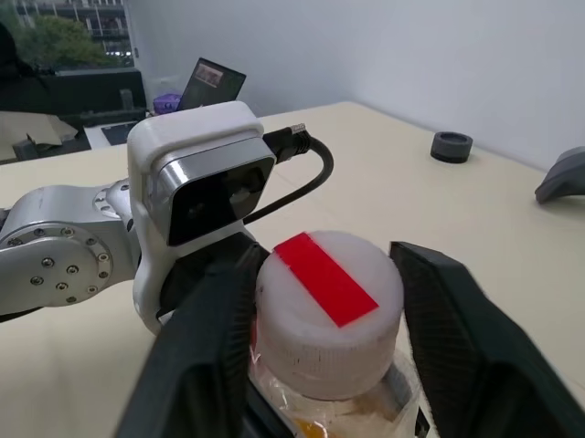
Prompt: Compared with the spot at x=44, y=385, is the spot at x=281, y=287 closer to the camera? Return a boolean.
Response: True

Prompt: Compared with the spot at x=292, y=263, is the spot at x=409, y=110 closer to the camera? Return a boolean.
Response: False

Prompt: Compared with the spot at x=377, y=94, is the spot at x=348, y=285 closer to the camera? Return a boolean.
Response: True

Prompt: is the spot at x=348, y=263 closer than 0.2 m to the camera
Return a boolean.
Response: True

